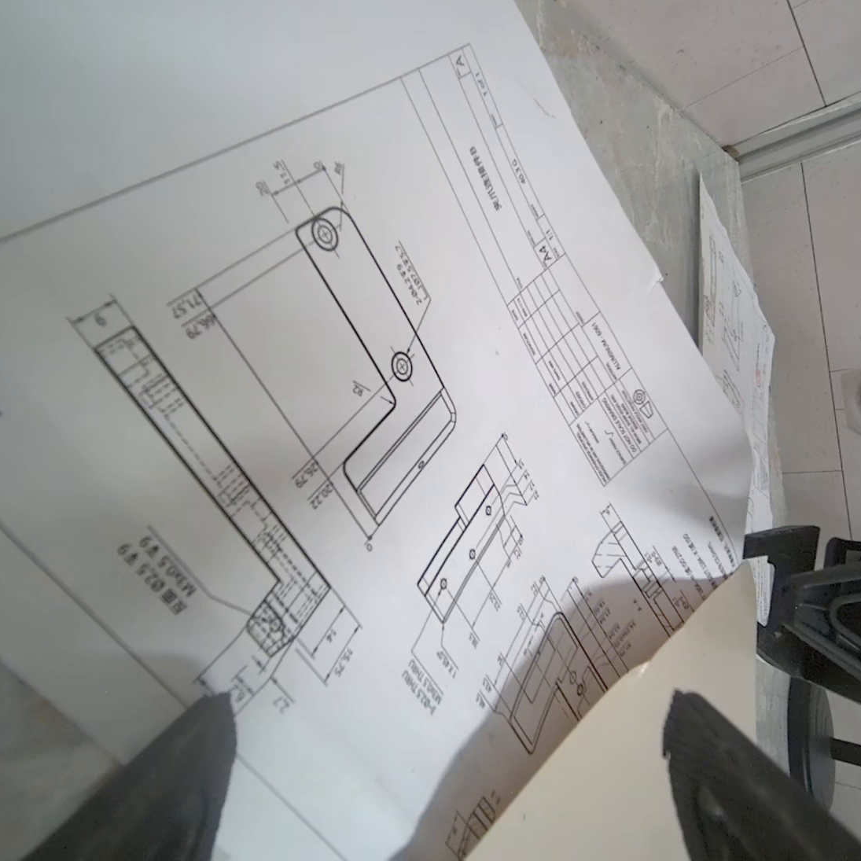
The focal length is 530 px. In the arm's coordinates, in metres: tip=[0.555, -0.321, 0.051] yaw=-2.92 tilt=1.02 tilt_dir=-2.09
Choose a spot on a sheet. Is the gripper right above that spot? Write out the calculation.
Sheet: at (736, 338)
Where the gripper would land: (329, 687)
Error right in the image ≈ 0.390 m
Error up in the image ≈ 0.182 m
Image right, in the arm's axes = (cos(yaw), sin(yaw)) = (cos(-2.92), sin(-2.92)) = (-0.976, -0.220)
Image up, in the arm's axes = (-sin(yaw), cos(yaw)) = (0.220, -0.976)
Move = error right * image right + error up * image up = 0.390 * (-0.976, -0.220) + 0.182 * (0.220, -0.976) = (-0.341, -0.263) m
Target = tip + move = (0.555, -0.321) + (-0.341, -0.263) = (0.214, -0.584) m
Length of the move = sqrt((-0.341)^2 + (-0.263)^2) = 0.431 m
Lined up (within 0.02 m)? 0.431 >= 0.02, so no
